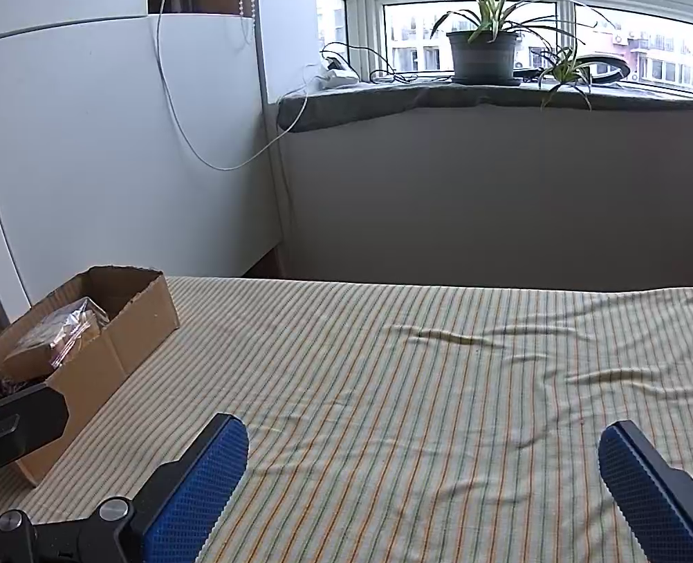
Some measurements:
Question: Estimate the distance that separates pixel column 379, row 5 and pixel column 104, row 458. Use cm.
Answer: 156.8 cm

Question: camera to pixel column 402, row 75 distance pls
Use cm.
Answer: 116.9 cm

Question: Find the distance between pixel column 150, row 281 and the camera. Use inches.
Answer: 17.3 in

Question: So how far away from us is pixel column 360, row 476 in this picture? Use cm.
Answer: 24.8 cm

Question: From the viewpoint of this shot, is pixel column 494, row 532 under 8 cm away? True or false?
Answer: false

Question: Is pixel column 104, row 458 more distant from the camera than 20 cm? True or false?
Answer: true

